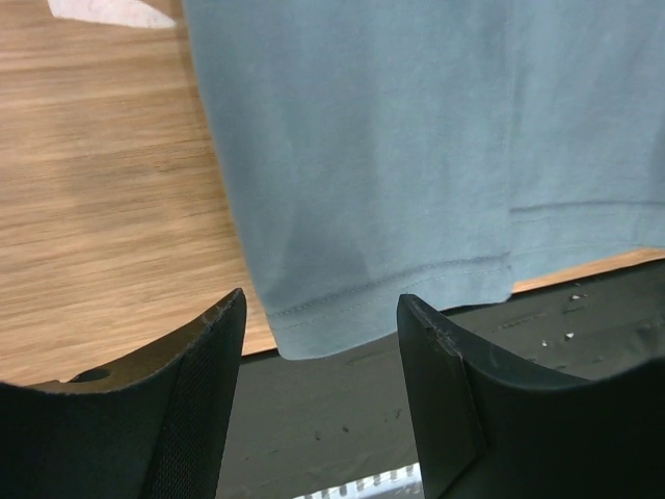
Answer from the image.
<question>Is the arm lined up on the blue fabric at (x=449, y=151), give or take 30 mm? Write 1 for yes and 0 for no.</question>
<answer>0</answer>
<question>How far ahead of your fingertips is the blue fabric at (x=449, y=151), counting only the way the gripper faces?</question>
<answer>6.0 cm</answer>
